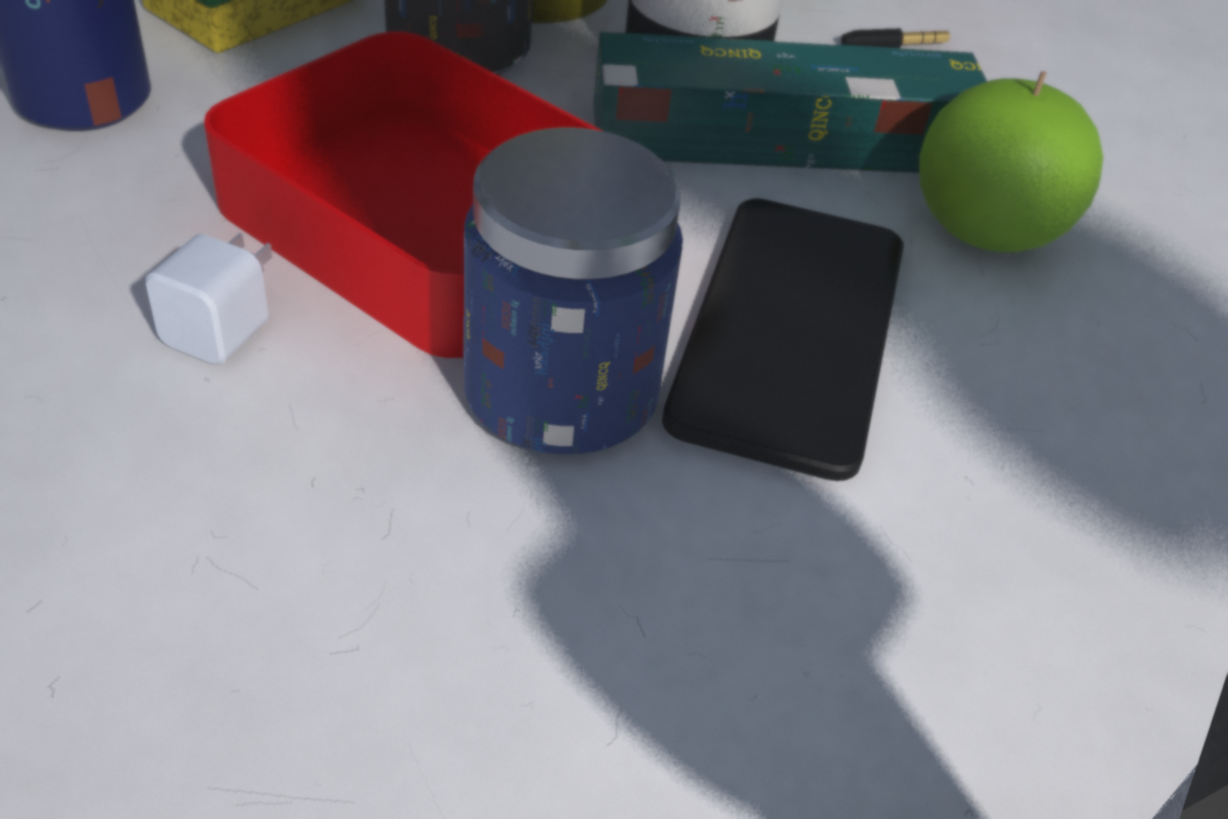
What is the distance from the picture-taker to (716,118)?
566mm

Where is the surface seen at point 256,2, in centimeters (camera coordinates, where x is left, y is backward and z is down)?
(17.8, -61.4, -20.2)

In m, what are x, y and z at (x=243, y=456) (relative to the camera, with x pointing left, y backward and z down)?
(0.129, -0.430, 0.016)

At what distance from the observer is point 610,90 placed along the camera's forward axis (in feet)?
1.815

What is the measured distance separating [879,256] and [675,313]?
0.315ft

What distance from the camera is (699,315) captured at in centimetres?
49.3

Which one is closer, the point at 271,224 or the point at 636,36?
the point at 271,224

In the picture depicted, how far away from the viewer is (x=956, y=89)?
1.883 ft

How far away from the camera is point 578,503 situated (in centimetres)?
42.8

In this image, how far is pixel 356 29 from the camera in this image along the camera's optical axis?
0.645m

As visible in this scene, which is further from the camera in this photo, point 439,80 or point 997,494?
point 439,80

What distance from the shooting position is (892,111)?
56.9cm

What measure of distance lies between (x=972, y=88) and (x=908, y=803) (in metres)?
0.314

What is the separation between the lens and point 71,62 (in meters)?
0.529

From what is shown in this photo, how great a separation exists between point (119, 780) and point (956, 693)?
24.8 cm

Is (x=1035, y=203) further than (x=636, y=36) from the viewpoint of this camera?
No

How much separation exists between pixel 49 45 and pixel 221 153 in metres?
0.098
